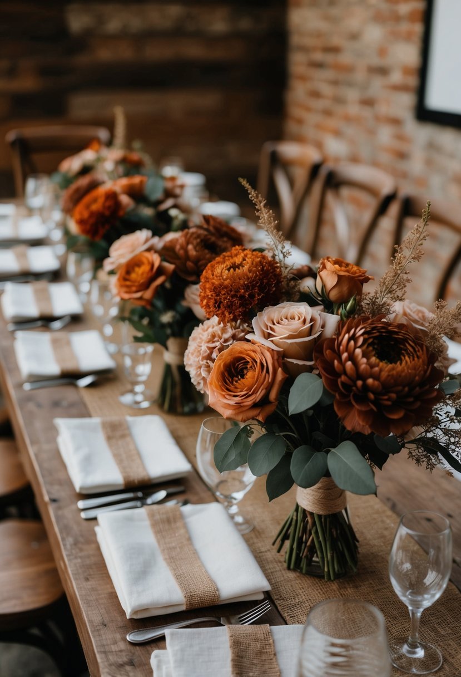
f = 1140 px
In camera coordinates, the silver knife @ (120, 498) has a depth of 156.6cm.
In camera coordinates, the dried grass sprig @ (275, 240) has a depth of 139.0cm.
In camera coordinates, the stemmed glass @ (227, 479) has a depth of 150.8cm.
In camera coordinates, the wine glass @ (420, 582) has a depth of 126.3cm.
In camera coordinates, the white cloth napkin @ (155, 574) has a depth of 138.1cm.
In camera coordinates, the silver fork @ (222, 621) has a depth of 133.4cm.
